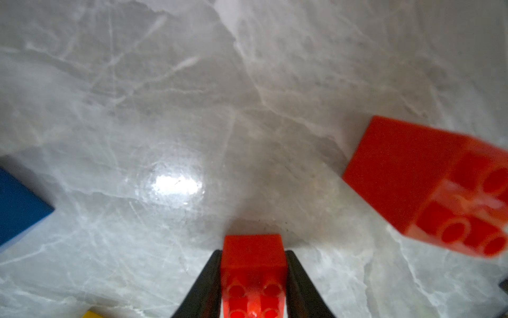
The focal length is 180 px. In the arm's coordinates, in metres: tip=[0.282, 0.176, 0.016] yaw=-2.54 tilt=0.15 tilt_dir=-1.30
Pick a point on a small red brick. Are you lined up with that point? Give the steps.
Small red brick: at (252, 264)
Where the gripper would land: (254, 260)
Gap right in the image ≈ -0.001 m
Gap up in the image ≈ 0.009 m (measured parallel to the ground, though from here the point appears below the landing spot)
Image right, in the arm's axes = (cos(yaw), sin(yaw)) = (cos(-2.54), sin(-2.54)) = (-0.824, -0.566)
Image up, in the arm's axes = (-sin(yaw), cos(yaw)) = (0.566, -0.824)
Move = gap right × image right + gap up × image up = -0.001 × (-0.824, -0.566) + 0.009 × (0.566, -0.824) = (0.006, -0.007) m
Goal = tip + move = (0.282, 0.176) + (0.006, -0.007) = (0.288, 0.169) m
Length of the move = √(0.006² + (-0.007)²) = 0.009 m
Lined up (within 0.02 m)? 0.009 < 0.02, so yes
